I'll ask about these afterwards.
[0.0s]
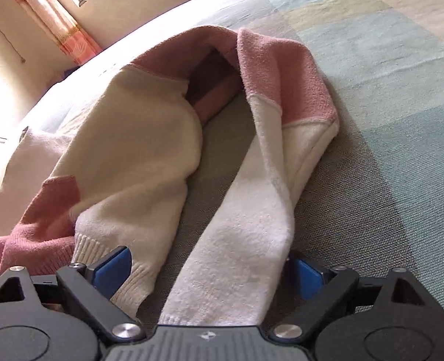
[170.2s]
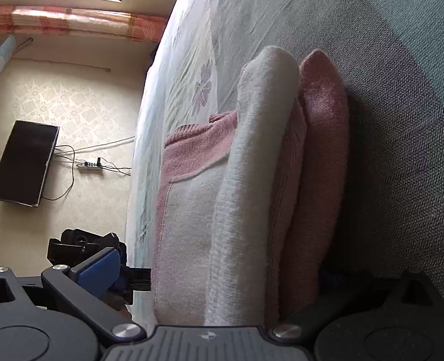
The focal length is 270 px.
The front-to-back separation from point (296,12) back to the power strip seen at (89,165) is 1.818 meters.
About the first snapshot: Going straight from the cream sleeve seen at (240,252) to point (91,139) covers 0.180 meters.
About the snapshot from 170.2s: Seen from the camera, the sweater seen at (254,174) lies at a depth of 0.103 meters.
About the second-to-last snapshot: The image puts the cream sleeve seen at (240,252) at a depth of 0.130 meters.
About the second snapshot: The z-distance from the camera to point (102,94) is 2.396 meters.
